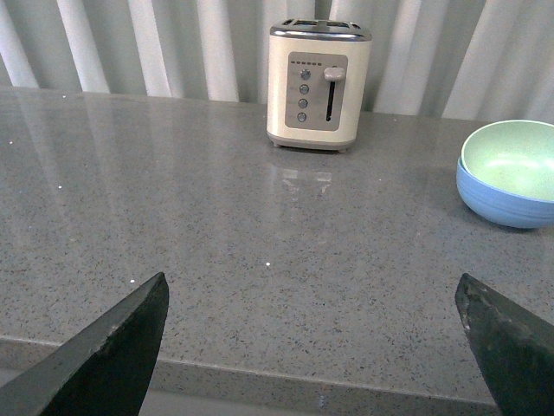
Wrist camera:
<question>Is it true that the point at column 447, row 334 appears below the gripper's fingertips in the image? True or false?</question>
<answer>True.</answer>
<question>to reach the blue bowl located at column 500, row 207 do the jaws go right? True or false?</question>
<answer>true</answer>
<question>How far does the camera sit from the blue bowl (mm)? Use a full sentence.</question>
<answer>From the viewpoint of this photo, the blue bowl is 368 mm away.</answer>
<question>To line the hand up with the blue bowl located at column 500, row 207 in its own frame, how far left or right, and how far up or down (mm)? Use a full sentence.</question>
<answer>To center the blue bowl located at column 500, row 207 on the tool axis, the gripper moves 232 mm right and 110 mm down.</answer>
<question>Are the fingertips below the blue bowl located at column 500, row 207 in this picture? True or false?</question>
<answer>True.</answer>
